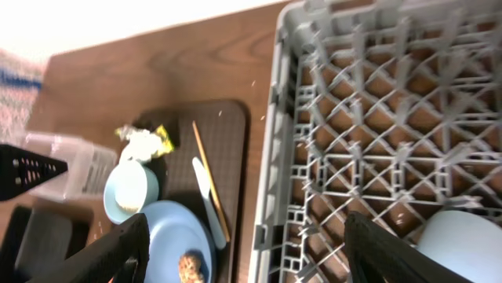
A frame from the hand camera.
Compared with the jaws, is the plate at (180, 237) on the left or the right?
Left.
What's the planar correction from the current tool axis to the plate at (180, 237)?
12.7cm to the left, 28.5cm down.
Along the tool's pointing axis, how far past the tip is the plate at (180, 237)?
27.9cm.
